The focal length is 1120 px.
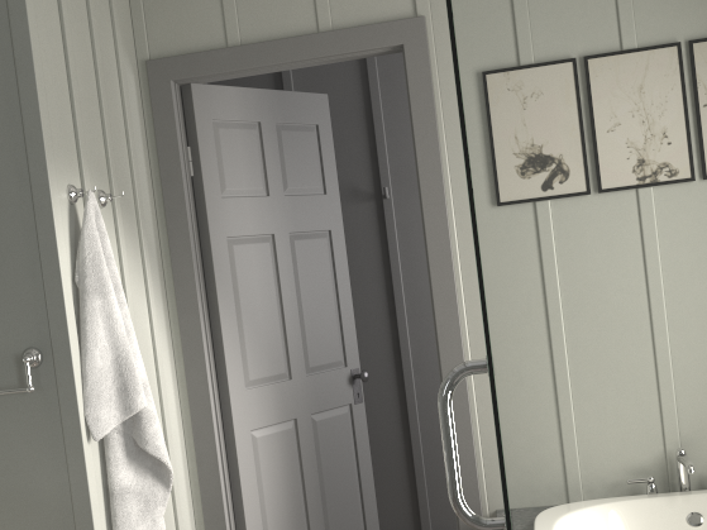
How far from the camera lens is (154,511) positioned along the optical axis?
3.23 meters

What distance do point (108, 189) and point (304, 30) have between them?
949 millimetres

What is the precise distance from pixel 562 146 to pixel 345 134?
4.28 meters

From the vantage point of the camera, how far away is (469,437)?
154 inches

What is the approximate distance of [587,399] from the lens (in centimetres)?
105

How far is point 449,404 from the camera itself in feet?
4.72

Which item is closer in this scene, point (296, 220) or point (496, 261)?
point (496, 261)

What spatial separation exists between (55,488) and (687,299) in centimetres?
238

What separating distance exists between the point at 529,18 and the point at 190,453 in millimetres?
3212

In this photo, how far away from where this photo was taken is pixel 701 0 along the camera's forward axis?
3.39ft

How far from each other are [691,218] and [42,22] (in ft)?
8.27

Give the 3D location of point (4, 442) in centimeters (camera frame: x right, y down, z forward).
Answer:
(-98, 49, 306)

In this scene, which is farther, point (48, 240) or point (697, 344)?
point (48, 240)

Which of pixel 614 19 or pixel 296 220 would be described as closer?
pixel 614 19

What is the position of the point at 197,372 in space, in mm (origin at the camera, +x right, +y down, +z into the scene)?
(-565, 390, 4016)

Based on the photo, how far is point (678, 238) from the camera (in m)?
1.04

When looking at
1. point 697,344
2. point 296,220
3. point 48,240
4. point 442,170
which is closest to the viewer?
point 697,344

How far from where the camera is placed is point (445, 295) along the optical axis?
3.91m

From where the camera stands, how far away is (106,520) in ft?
10.3

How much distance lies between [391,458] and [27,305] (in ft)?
8.54

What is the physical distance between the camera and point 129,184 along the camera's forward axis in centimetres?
378

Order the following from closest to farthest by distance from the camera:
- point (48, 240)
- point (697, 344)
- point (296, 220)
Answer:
point (697, 344)
point (48, 240)
point (296, 220)

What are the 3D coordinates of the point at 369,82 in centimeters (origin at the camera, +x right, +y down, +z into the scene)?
(7, -84, 526)
